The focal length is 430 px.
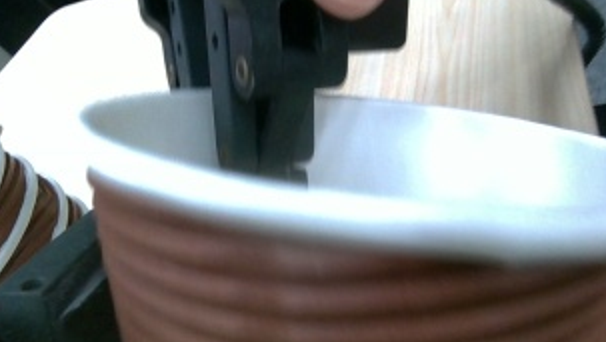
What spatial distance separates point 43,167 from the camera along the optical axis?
1.181 ft

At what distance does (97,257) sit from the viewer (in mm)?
68

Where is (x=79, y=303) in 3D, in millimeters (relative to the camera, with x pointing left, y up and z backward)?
(32, -19, -61)

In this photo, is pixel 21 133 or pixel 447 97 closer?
pixel 447 97

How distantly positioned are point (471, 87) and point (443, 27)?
6.2cm

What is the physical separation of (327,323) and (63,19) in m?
0.657

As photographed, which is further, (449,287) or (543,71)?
(543,71)

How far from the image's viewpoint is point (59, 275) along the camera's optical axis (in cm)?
6.1

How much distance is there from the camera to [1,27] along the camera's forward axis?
129.6 cm

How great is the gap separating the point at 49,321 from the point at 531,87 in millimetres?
244

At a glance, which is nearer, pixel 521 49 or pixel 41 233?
pixel 41 233

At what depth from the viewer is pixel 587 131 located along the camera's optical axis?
20.6cm

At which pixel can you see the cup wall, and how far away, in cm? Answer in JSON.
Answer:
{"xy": [357, 335], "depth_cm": 4.2}

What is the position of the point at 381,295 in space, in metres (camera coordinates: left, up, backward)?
(-0.007, -0.012, -0.041)

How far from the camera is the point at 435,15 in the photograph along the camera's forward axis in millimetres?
299

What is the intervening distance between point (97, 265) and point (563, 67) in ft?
0.818

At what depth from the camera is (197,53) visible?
4.42 inches

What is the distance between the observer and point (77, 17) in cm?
55.7
